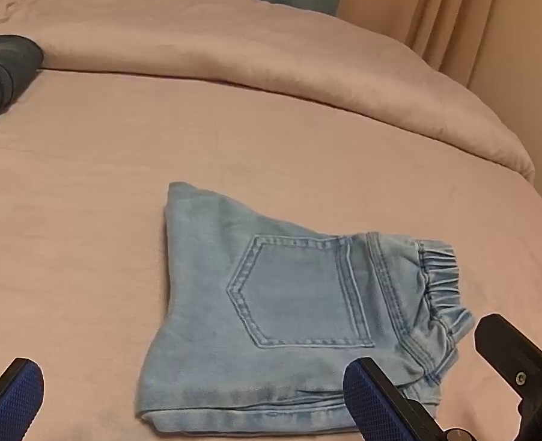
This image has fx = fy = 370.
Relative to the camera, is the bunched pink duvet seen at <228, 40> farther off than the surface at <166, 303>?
Yes.
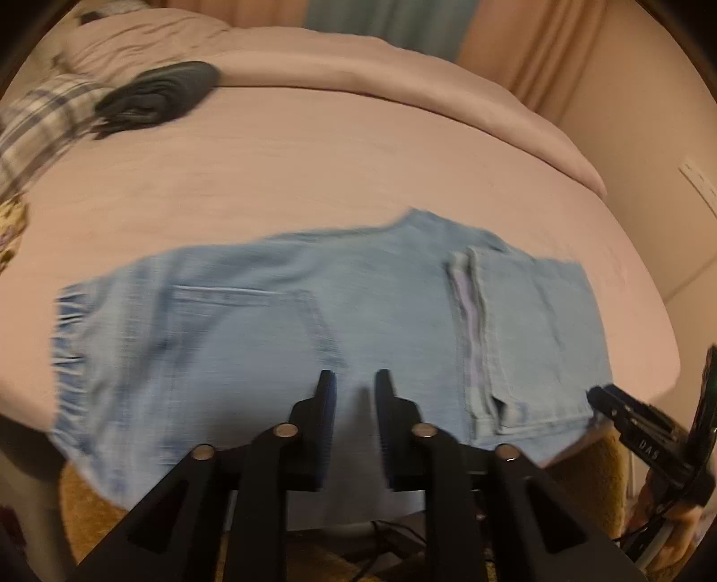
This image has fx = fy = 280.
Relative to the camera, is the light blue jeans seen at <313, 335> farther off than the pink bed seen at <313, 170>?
No.
